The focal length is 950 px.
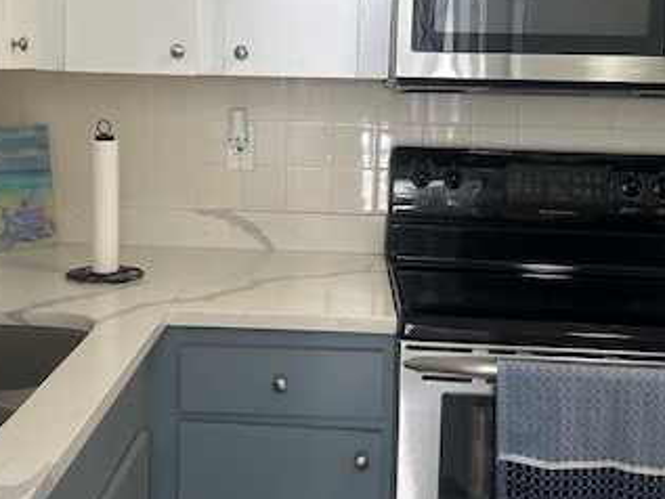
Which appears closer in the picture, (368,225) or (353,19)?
(353,19)

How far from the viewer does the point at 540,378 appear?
1.73 metres

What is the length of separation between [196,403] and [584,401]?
2.36ft

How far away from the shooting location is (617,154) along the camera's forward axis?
7.54 ft

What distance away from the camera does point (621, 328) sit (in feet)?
5.85

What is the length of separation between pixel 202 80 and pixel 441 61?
69cm

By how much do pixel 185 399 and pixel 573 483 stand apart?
730 mm

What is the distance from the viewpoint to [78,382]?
4.46ft

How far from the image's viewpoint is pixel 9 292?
6.19ft

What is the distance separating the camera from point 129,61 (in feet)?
6.53

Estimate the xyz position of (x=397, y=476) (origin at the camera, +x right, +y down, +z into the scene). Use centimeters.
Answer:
(12, 43, 182)

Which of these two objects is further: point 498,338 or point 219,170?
point 219,170

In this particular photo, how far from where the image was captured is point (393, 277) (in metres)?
2.11

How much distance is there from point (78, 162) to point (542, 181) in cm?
114

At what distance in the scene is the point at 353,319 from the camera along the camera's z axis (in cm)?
180

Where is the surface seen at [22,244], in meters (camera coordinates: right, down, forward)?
(-0.75, -0.01, 2.25)

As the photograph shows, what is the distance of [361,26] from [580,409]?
88 centimetres

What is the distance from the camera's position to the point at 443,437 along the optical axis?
5.94 ft

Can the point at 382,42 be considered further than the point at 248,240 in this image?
No

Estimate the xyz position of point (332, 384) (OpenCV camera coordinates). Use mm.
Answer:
(-2, 257, 1834)

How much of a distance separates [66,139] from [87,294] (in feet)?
2.00
